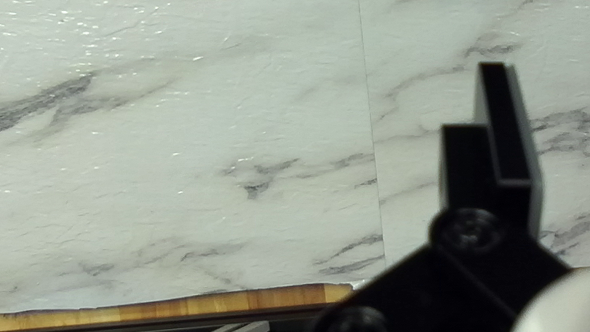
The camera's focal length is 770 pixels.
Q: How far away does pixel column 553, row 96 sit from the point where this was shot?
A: 0.459 metres
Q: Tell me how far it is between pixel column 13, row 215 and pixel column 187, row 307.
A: 0.124 metres
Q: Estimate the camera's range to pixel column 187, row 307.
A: 0.528 metres
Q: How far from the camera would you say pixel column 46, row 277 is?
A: 0.533 metres
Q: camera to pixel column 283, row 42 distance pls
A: 0.472 metres
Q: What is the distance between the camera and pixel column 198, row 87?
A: 0.487 metres
